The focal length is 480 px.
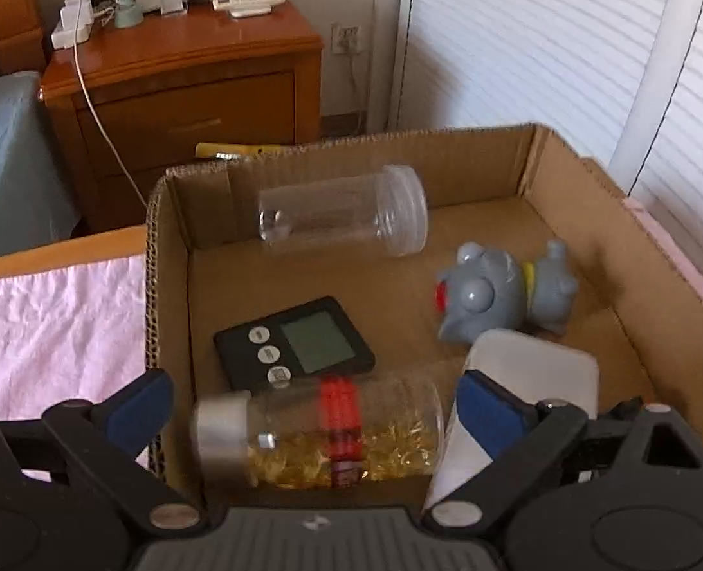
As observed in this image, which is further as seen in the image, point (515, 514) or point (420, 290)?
point (420, 290)

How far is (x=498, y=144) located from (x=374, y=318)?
145 millimetres

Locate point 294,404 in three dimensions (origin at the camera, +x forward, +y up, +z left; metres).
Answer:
(0.174, -0.044, 0.021)

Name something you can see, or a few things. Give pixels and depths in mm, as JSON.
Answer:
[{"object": "capsule bottle", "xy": [321, 431], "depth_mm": 166}]

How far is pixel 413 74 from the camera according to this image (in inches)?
44.82

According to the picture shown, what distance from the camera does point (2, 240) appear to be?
47.6cm

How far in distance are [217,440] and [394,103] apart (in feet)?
4.15

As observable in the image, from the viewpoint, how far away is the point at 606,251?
261 mm

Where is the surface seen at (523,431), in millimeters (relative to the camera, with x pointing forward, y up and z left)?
(102, -33, -40)

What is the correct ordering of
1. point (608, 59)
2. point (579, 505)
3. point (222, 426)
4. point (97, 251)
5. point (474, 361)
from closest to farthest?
1. point (579, 505)
2. point (222, 426)
3. point (474, 361)
4. point (97, 251)
5. point (608, 59)

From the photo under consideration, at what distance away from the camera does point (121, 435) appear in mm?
101

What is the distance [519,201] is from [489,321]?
0.14 metres

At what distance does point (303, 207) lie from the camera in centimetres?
25.6

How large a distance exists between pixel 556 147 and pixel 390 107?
1.10 meters

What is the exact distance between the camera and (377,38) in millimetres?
1146

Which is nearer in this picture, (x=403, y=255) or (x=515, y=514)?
(x=515, y=514)

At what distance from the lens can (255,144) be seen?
83.5 centimetres

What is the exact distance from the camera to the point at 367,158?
0.28 meters
